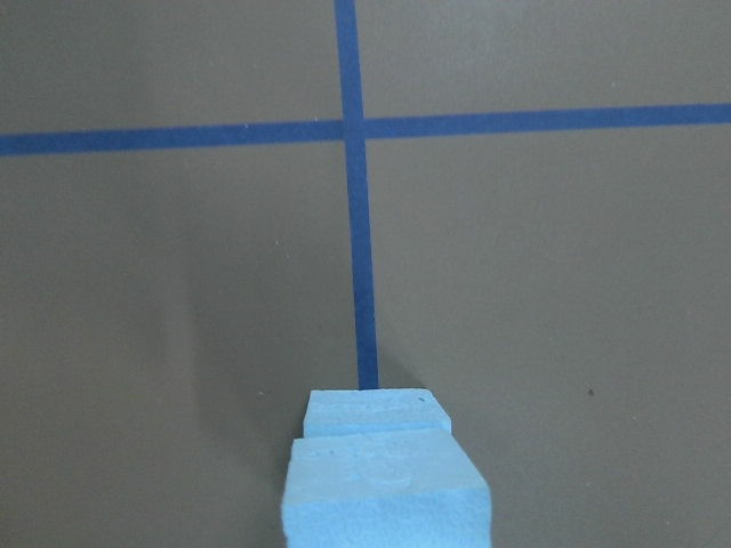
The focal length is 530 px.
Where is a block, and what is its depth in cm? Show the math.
Position in the image: (417, 416)
Edge pixels: (306, 413), (443, 411)
Apparent size = √((443 - 306)² + (413 - 411)²) = 137 px
Real size ≈ 5.7 cm
Depth = focal length × real size / apparent size = 530 × 5.7 / 137 = 22.1 cm
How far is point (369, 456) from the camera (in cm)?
16.9
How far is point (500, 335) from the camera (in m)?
0.264
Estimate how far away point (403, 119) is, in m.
0.260
